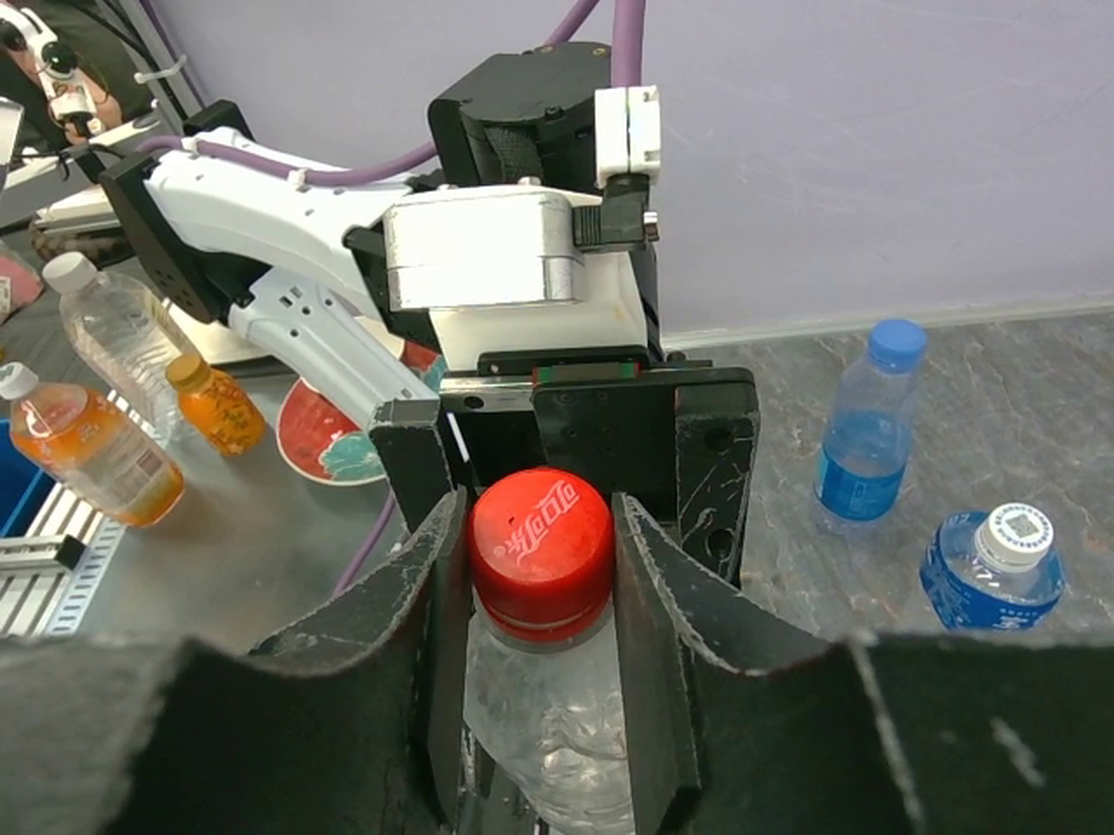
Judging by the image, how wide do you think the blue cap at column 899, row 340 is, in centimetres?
3.3 centimetres
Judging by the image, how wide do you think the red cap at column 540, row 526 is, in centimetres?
2.3 centimetres
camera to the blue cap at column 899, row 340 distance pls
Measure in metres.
0.425 metres
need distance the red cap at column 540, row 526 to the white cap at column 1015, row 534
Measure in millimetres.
327 millimetres
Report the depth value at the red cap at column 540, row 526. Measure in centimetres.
13.0 centimetres
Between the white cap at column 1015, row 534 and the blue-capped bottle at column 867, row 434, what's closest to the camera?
the white cap
